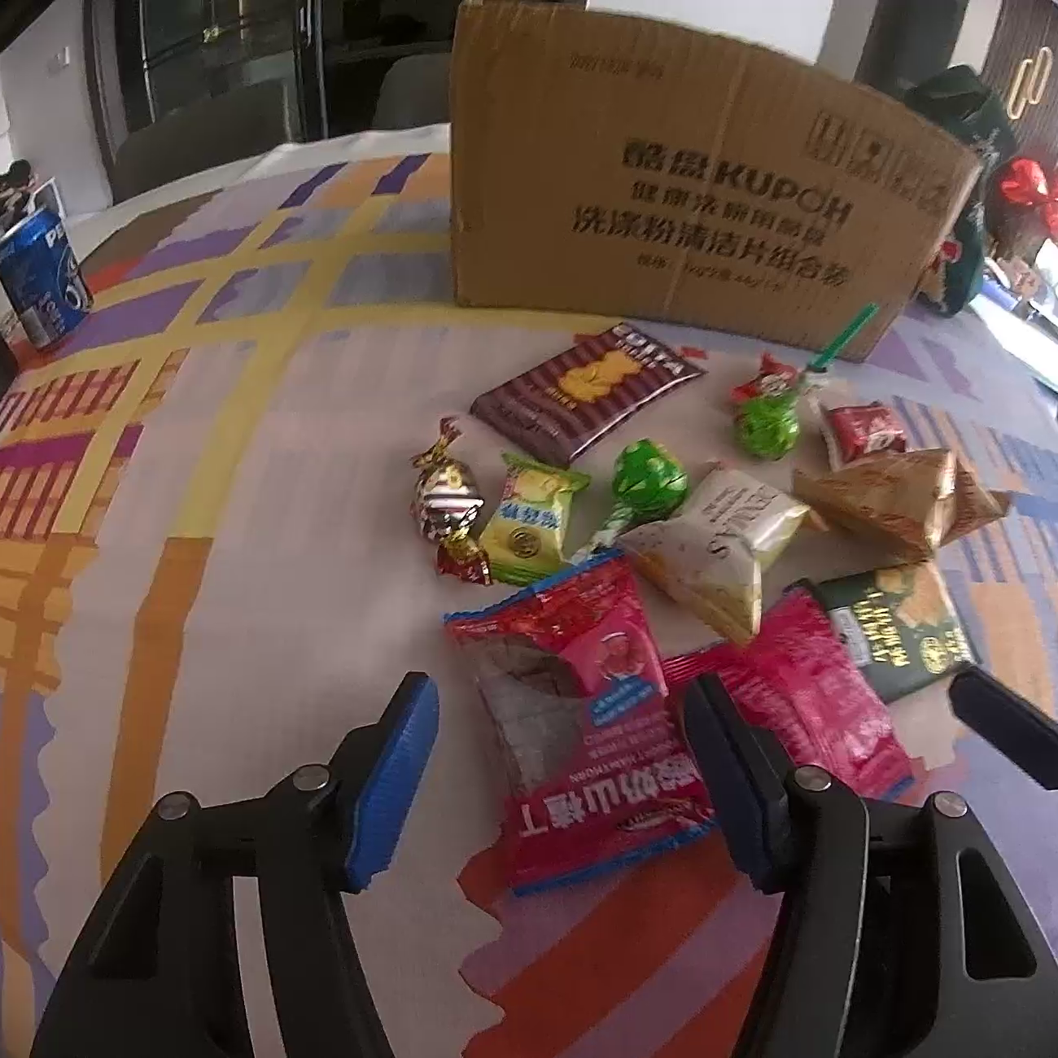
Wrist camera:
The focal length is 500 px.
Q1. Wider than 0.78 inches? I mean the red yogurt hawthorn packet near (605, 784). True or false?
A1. True.

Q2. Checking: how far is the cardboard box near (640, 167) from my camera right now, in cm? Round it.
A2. 15 centimeters.

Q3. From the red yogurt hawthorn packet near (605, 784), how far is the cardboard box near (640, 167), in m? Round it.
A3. 0.21 meters.

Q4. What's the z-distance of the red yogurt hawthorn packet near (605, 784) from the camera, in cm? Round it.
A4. 11 centimeters.

